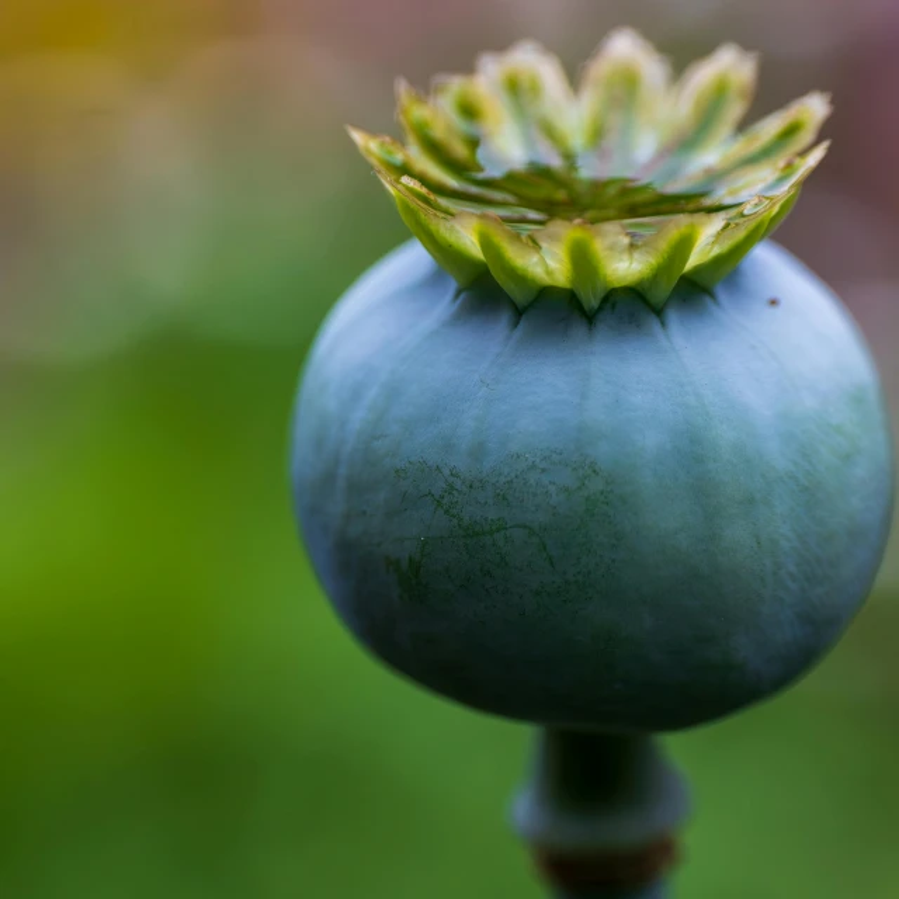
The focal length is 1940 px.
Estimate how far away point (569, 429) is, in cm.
12.1
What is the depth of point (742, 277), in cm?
13.0
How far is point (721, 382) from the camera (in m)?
0.123
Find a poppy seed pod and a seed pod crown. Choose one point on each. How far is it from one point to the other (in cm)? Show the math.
Poppy seed pod: pixel (596, 403), depth ≈ 12.2 cm
Seed pod crown: pixel (594, 169), depth ≈ 13.3 cm
Gap across the image ≈ 1.6 cm
Depth gap = 13.3 - 12.2 = 1.1 cm
Distance = √(gap across the image² + depth gap²) = √(1.6² + 1.1²) = 1.9 cm
